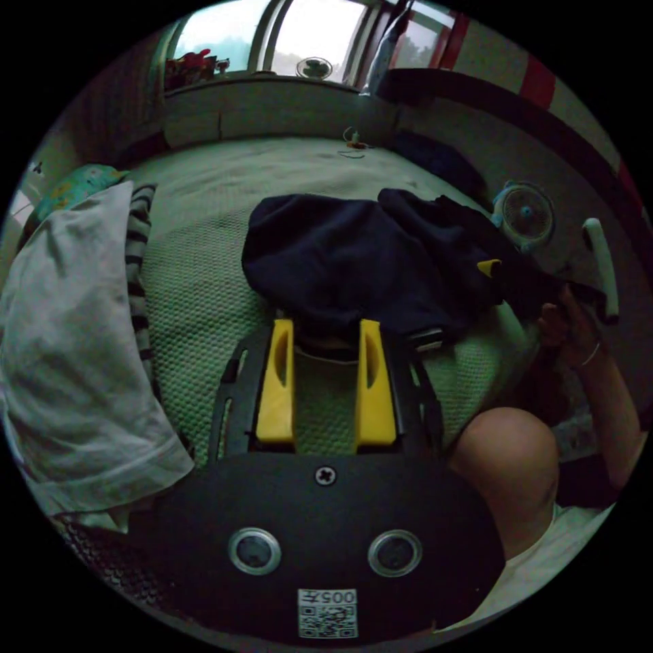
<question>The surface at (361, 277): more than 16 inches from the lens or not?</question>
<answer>No</answer>
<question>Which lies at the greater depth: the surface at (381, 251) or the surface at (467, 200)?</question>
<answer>The surface at (467, 200)</answer>
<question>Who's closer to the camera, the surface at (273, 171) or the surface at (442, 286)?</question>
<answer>The surface at (442, 286)</answer>
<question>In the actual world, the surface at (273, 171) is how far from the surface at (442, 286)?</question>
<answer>About 26.7 inches</answer>
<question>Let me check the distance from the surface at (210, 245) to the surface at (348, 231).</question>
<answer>About 10.8 inches</answer>
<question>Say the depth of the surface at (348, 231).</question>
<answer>About 13.7 inches</answer>
